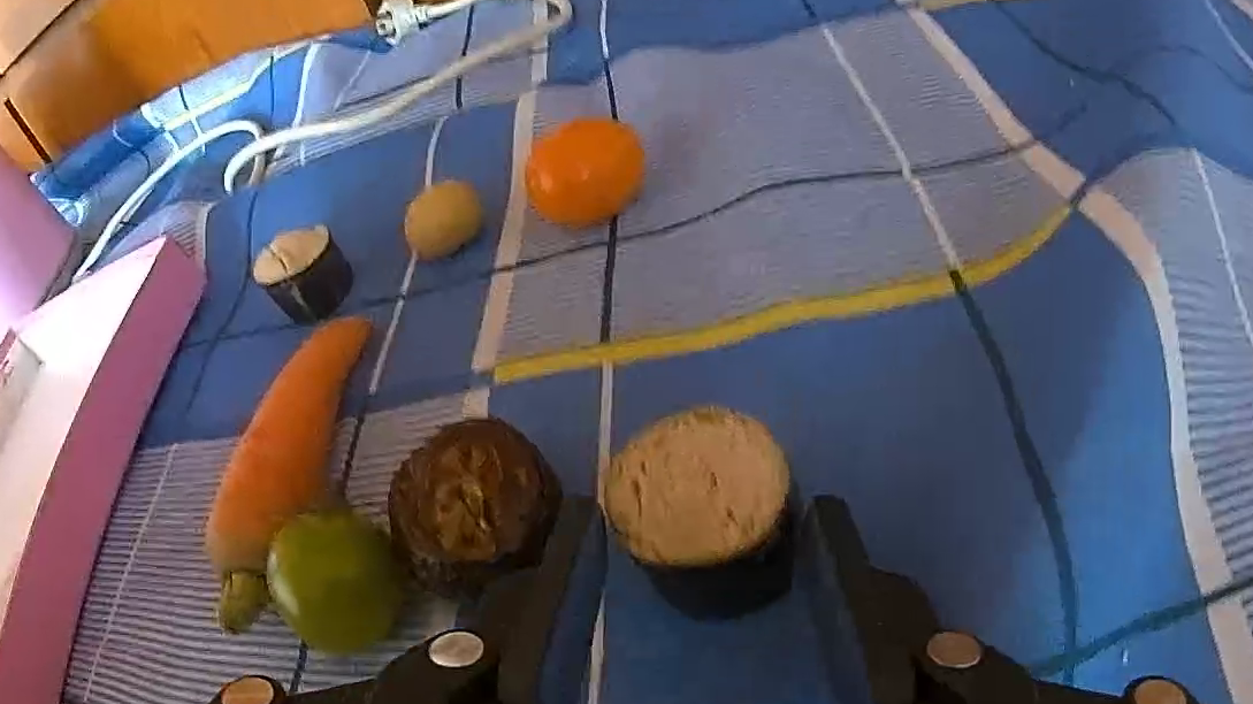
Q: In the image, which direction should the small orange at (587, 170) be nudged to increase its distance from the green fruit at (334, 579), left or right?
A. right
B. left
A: A. right
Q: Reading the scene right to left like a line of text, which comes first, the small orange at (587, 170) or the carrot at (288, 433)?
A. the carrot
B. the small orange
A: B. the small orange
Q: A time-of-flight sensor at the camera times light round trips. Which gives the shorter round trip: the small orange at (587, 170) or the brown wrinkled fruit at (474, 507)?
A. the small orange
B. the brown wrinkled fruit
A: B. the brown wrinkled fruit
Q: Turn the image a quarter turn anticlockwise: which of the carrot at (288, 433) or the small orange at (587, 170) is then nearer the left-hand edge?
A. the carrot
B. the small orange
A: B. the small orange
